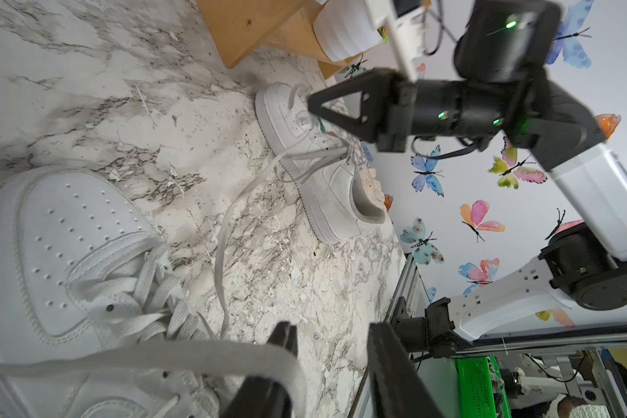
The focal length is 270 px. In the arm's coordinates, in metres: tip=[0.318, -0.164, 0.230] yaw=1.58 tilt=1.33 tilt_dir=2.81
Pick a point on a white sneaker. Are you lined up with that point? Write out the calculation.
White sneaker: at (318, 164)
Where the gripper would land if lowered vertically: (143, 368)
Error right in the image ≈ 0.161 m
Error up in the image ≈ 0.272 m
Image right, in the arm's axes = (cos(yaw), sin(yaw)) = (cos(1.58), sin(1.58)) = (-0.009, 1.000)
Image up, in the arm's axes = (-sin(yaw), cos(yaw)) = (-1.000, -0.009)
Move = error right × image right + error up × image up = 0.161 × (-0.009, 1.000) + 0.272 × (-1.000, -0.009) = (-0.273, 0.159) m
Target = tip + move = (0.318, -0.164) + (-0.273, 0.159) = (0.045, -0.005) m
Distance to move = √((-0.273)² + 0.159²) = 0.316 m
Lined up (within 0.02 m)? 0.316 ≥ 0.02, so no
